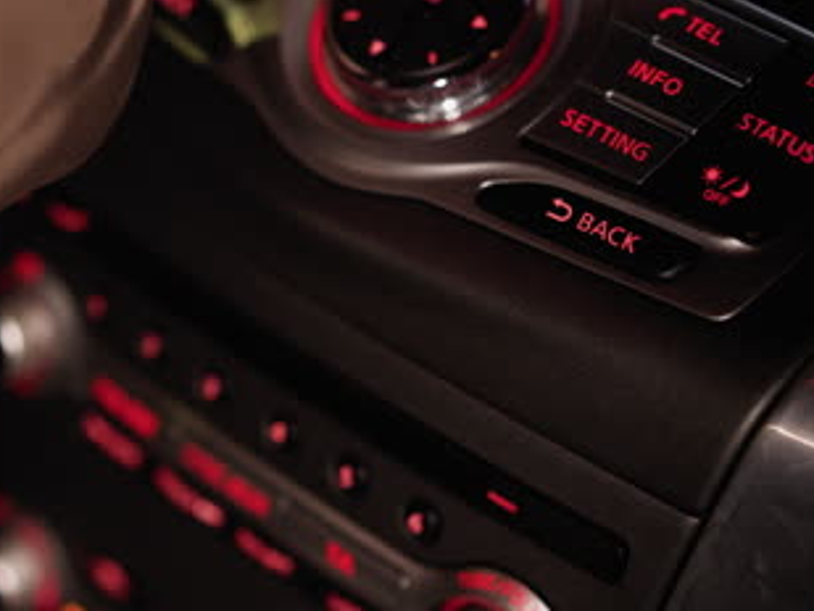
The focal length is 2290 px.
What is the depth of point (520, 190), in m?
0.42
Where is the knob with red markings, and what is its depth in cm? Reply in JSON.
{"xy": [27, 327], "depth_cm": 48.6}
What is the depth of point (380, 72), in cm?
42.9
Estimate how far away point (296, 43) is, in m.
0.45
